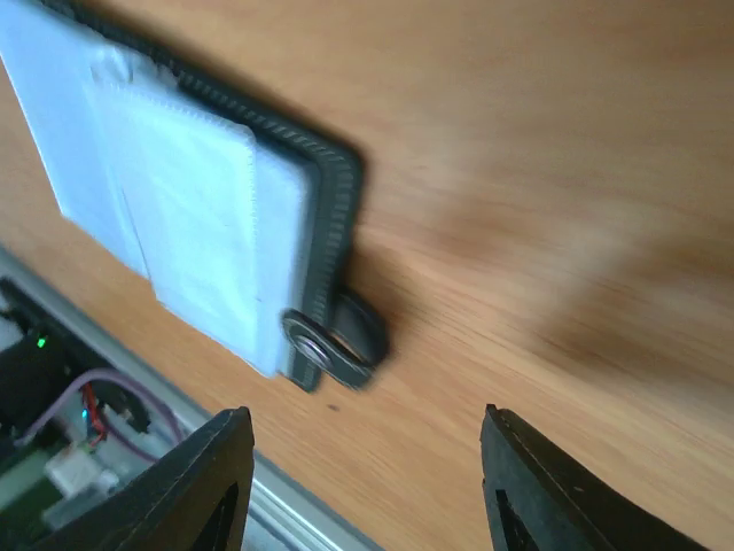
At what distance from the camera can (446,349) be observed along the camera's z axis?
0.117 metres

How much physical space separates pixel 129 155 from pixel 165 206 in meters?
0.019

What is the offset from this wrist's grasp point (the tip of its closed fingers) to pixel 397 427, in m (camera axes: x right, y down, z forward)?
(0.011, 0.018, 0.056)

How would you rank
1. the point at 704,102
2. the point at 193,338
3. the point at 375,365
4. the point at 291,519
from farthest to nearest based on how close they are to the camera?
the point at 291,519 → the point at 193,338 → the point at 375,365 → the point at 704,102

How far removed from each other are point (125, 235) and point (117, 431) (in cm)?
31.2

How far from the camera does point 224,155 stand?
0.365 ft

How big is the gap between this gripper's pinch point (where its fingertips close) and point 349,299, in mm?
38

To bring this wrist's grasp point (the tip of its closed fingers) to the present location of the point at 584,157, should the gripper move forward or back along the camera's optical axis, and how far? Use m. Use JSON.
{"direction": "back", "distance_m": 0.022}

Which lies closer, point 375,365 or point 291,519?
point 375,365

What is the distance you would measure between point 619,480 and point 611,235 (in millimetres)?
64

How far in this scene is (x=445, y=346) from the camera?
0.382 ft

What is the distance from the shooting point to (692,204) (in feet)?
0.223

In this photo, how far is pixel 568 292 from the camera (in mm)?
88

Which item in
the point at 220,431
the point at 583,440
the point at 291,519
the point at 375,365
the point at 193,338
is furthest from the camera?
the point at 291,519

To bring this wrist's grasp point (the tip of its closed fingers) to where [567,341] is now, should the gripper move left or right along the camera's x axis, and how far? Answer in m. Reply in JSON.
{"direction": "right", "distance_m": 0.042}

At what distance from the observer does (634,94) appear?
65mm

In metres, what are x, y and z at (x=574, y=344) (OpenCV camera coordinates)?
(0.044, 0.015, 0.093)

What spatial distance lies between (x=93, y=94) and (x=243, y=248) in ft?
0.213

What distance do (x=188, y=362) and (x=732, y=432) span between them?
0.228m

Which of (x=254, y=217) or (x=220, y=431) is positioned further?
(x=254, y=217)

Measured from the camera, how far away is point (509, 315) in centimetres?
9.9

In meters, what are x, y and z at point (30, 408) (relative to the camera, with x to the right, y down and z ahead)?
(-0.255, 0.104, 0.341)

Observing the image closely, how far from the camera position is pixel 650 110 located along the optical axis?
6.5cm

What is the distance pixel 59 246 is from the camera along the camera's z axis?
273 mm

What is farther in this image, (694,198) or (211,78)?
(211,78)

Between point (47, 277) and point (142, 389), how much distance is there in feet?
0.378

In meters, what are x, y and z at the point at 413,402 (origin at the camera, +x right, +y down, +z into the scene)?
(0.015, 0.040, 0.138)
